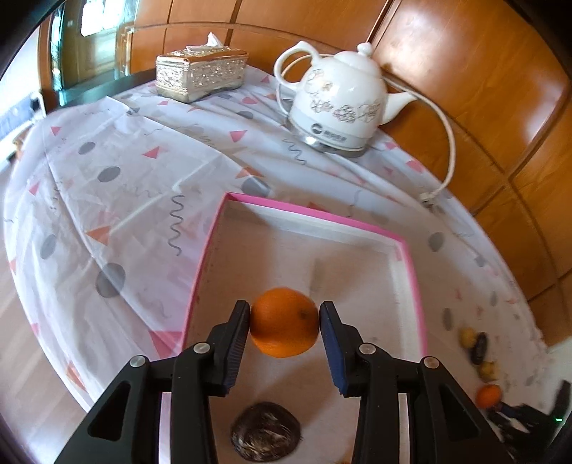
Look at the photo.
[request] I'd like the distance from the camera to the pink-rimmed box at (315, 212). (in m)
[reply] around 0.199 metres
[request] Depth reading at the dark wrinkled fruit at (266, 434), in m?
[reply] around 0.094 metres
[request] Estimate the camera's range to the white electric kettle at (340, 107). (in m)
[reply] around 0.261 metres
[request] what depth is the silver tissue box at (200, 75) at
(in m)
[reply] around 0.291 metres
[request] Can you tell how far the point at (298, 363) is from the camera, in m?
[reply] around 0.147 metres
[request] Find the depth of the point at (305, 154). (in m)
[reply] around 0.286 metres
